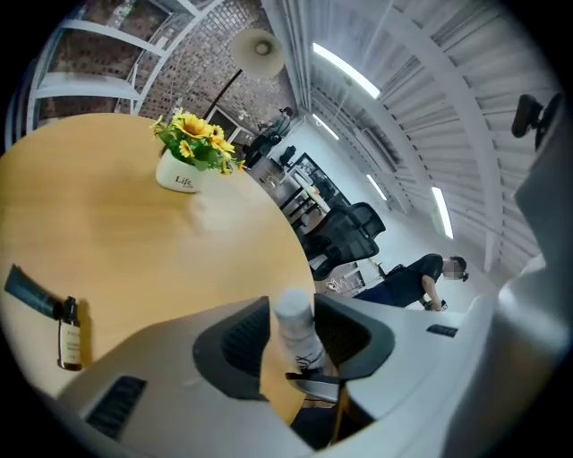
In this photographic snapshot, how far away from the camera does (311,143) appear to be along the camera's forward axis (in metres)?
4.683

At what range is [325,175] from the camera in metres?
4.965

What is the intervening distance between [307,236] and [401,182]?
175.88 inches

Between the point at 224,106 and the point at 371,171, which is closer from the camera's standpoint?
the point at 224,106

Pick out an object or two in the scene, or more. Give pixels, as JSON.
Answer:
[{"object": "white cap", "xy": [295, 311]}, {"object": "dark tube", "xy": [27, 292]}]

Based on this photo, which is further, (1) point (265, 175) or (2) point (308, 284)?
(1) point (265, 175)

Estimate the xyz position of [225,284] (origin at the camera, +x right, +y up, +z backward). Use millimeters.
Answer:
(-128, -117, -242)

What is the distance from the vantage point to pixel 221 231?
322mm

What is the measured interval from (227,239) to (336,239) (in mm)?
884

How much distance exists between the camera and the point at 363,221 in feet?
2.989

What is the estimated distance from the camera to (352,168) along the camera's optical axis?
468.9cm

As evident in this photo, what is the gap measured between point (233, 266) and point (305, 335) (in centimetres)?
24.0

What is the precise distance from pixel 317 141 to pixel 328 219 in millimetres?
4855

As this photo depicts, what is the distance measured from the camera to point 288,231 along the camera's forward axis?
0.608 metres

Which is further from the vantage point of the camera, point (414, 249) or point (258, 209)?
point (414, 249)

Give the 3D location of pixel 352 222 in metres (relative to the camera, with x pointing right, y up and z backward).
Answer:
(0.437, 0.021, -0.896)

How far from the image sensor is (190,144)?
206mm

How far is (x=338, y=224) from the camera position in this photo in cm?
95.7
